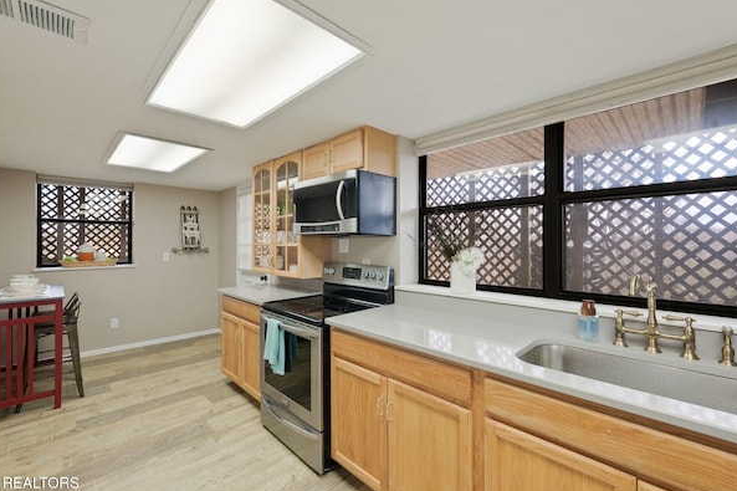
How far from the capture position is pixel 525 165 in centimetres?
209

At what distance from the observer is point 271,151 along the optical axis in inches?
109

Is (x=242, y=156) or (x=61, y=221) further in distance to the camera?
(x=61, y=221)

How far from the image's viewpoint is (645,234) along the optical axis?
171cm

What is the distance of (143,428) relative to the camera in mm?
2363

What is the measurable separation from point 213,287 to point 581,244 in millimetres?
4649

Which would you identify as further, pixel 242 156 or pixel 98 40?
pixel 242 156

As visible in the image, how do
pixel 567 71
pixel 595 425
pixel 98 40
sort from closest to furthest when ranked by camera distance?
pixel 595 425, pixel 98 40, pixel 567 71

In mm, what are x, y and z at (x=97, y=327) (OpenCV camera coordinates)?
(-3272, 988, 3890)

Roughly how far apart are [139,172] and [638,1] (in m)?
4.21

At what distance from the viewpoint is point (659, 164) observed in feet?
5.36

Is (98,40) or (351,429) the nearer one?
(98,40)

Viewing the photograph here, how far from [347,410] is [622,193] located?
1844 mm

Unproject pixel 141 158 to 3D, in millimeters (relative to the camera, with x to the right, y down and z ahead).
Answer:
(-2142, -819, 3024)

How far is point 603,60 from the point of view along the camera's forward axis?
56.0 inches

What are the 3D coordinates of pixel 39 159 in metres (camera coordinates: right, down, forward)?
(-3.12, -0.81, 3.03)

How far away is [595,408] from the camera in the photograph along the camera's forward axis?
40.6 inches

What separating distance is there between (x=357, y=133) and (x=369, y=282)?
108 centimetres

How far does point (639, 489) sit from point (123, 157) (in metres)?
3.94

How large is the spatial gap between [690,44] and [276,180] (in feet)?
9.09

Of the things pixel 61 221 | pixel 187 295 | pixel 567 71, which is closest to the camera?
pixel 567 71

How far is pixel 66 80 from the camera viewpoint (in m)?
1.55

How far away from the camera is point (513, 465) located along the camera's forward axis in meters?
1.20
